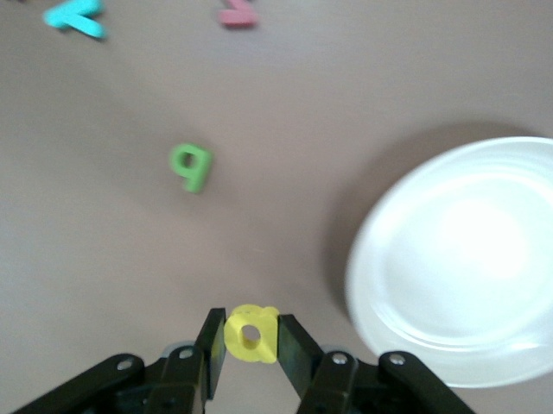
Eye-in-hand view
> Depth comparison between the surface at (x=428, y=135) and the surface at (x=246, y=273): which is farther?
the surface at (x=246, y=273)
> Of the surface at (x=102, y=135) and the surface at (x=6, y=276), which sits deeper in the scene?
the surface at (x=6, y=276)
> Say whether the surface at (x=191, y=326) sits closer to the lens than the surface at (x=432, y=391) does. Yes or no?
no
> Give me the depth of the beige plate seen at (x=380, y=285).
25.8 centimetres
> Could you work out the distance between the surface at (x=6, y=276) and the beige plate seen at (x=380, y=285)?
30.9 centimetres
